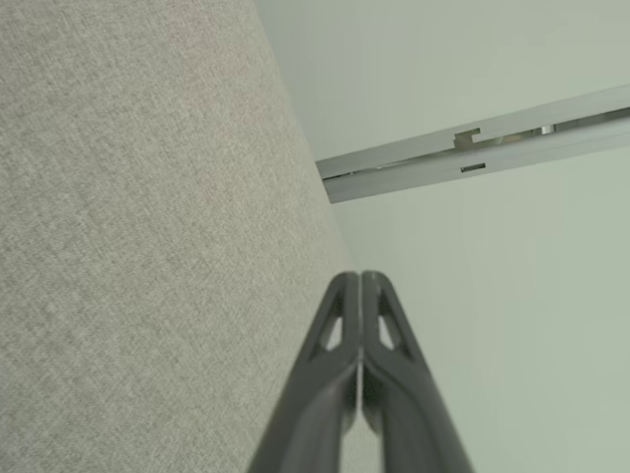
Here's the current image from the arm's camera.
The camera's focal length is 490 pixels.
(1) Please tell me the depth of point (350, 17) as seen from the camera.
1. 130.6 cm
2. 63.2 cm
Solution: 2.
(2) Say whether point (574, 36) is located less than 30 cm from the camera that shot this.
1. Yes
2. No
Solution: 2.
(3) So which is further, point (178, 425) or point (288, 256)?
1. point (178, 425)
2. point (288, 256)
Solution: 2.
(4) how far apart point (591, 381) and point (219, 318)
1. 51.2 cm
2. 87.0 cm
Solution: 2.
